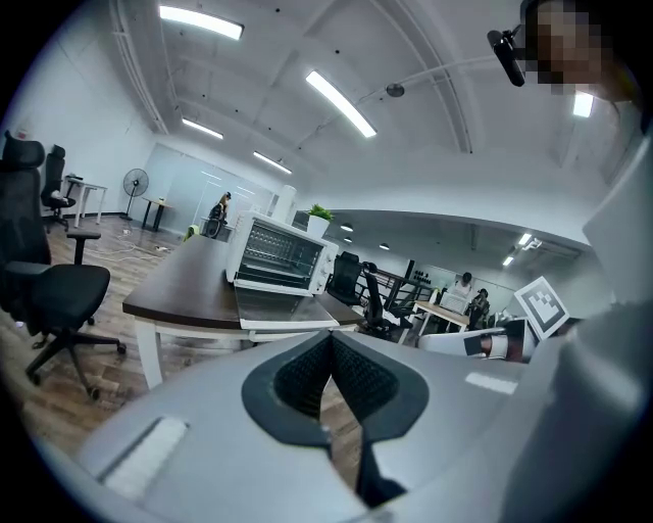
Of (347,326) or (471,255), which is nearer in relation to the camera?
(347,326)

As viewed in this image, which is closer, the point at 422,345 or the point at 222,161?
the point at 422,345

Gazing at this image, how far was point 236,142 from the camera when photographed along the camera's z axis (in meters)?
3.698

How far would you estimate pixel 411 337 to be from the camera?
2492 millimetres

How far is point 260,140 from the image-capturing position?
3954 millimetres

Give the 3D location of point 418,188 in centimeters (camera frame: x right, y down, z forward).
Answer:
(170.1, -132.1, 250.4)

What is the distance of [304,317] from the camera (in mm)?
478

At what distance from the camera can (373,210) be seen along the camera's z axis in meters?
3.259

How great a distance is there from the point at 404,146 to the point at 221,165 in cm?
505.8

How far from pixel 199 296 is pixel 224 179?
5307 millimetres

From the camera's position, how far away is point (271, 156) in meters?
4.372

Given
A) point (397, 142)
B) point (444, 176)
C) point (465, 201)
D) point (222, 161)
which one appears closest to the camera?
point (465, 201)

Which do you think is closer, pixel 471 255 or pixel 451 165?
pixel 451 165

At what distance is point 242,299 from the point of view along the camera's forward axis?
412 millimetres

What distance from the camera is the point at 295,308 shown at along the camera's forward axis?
0.507 m

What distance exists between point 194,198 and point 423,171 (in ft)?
19.211

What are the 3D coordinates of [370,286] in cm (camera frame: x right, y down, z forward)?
(53.5, 34.9, 187.3)

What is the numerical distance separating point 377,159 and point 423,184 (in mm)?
1488

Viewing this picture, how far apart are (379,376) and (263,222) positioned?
0.516 metres

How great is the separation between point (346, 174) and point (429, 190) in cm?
247.5

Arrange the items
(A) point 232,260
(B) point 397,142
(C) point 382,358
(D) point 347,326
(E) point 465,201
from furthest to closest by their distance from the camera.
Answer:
(B) point 397,142 → (E) point 465,201 → (D) point 347,326 → (A) point 232,260 → (C) point 382,358

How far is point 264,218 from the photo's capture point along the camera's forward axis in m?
0.478

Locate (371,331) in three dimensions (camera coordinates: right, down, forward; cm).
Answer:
(65.9, 110.1, 215.2)
